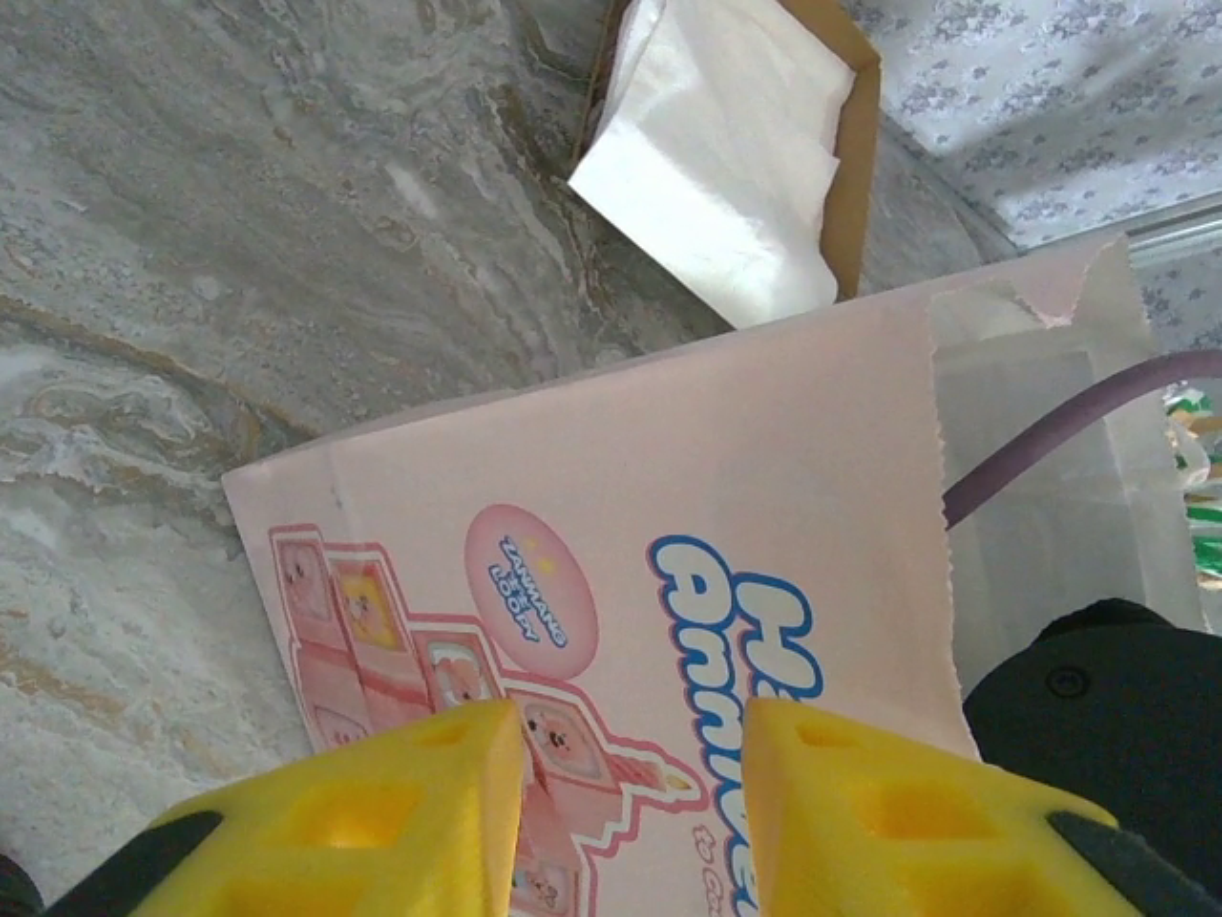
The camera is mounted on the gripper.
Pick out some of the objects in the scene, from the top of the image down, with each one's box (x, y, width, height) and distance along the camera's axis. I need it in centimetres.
1. brown cardboard box: [573, 0, 307, 300]; 54.6 cm
2. white paper napkin: [571, 0, 282, 327]; 44.6 cm
3. pink paper bag: [225, 300, 749, 617]; 15.0 cm

